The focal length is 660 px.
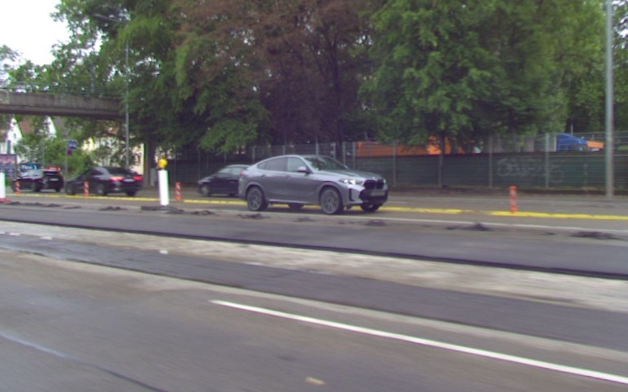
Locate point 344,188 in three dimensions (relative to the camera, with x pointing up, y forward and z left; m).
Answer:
(0.20, 18.74, -0.86)

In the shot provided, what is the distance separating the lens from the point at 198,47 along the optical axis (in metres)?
34.8

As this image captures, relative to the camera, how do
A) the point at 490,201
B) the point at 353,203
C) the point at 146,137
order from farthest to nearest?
1. the point at 146,137
2. the point at 490,201
3. the point at 353,203

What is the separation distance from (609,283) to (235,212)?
547 inches

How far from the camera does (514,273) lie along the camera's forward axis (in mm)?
9074

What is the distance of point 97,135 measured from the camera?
56.1 m

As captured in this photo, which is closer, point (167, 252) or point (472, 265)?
point (472, 265)

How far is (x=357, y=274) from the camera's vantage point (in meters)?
9.63

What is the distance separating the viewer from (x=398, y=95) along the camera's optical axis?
29861 mm

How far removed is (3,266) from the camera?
1146cm

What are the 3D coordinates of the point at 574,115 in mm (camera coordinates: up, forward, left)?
(9420, 78688, -31245)

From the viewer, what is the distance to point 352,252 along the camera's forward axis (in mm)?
11400

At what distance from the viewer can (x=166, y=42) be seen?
37.6 metres

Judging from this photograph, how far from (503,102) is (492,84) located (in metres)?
1.08

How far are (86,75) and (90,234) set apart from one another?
36.4 meters

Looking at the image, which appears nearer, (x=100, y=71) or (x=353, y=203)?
(x=353, y=203)

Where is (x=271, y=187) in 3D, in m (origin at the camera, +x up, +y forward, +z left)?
(0.25, 19.47, 1.25)

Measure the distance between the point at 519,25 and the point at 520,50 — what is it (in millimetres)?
1013

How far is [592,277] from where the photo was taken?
841 cm

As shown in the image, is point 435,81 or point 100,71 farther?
point 100,71

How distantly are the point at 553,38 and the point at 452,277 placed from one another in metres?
25.0

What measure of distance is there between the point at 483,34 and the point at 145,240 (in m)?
19.1

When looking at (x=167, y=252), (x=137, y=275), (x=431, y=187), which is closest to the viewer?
(x=137, y=275)
